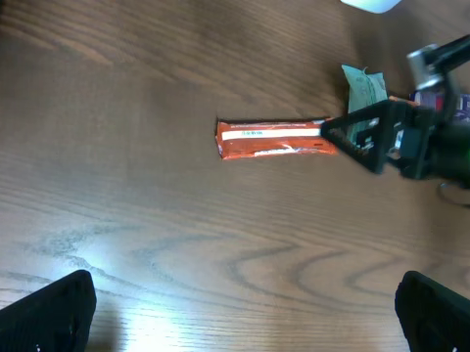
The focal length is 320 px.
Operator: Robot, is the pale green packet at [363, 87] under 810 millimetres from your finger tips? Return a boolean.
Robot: true
